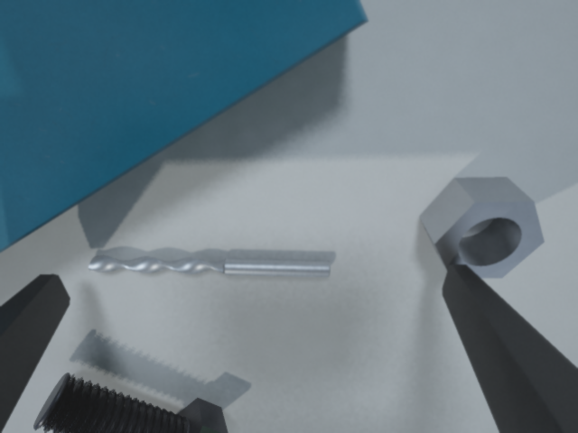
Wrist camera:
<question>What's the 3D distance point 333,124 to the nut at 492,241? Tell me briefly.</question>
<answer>Estimated: 5.9 centimetres.</answer>
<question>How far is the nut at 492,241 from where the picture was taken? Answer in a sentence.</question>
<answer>The camera is 10.8 centimetres from the nut at 492,241.</answer>
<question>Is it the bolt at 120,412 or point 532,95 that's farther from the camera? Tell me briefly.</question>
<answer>Farther: the bolt at 120,412</answer>
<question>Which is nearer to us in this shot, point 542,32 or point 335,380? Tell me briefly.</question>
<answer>Should be point 542,32.</answer>
